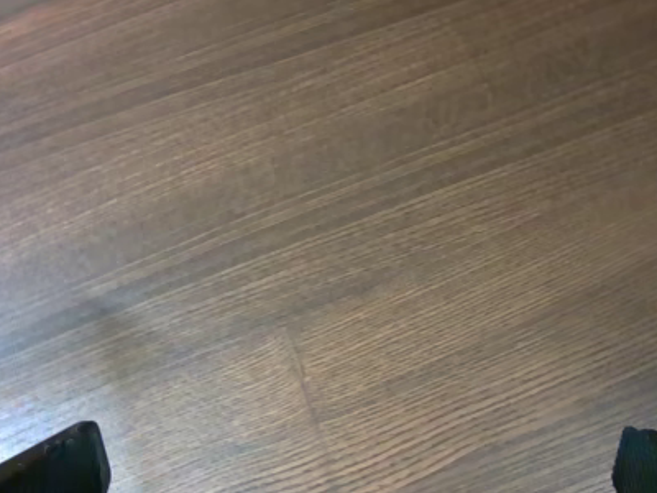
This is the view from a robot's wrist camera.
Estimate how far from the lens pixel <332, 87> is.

Roughly 13.6 in from the viewpoint.

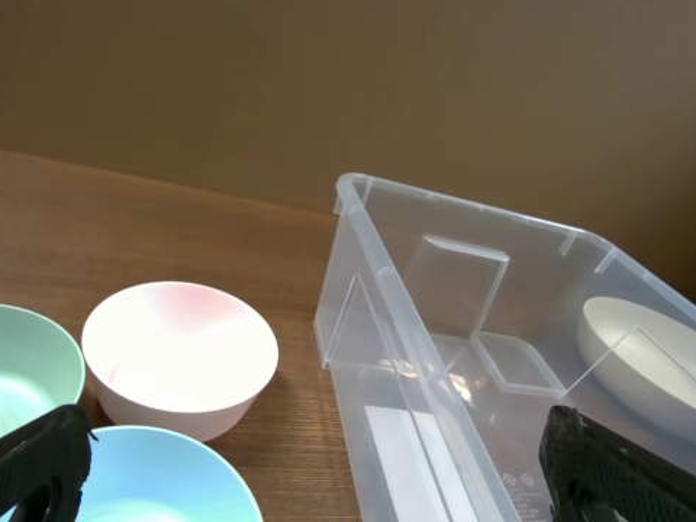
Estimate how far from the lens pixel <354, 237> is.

Roughly 12.8 in from the viewpoint.

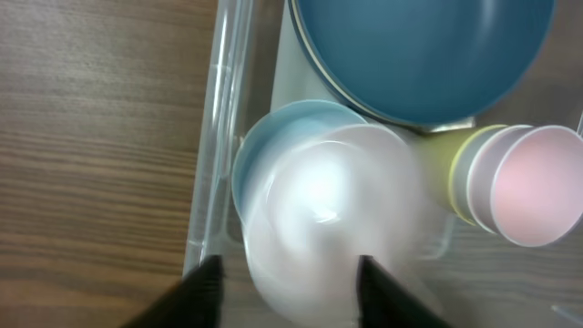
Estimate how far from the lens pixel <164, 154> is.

Roughly 10.1 in from the viewpoint.

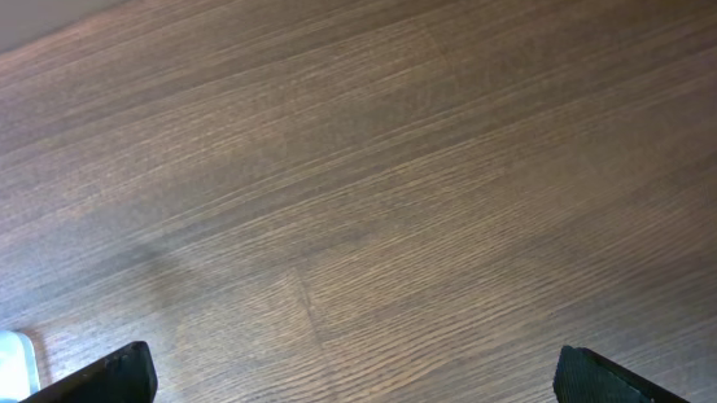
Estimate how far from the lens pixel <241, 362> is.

Roughly 11.1 in from the viewpoint.

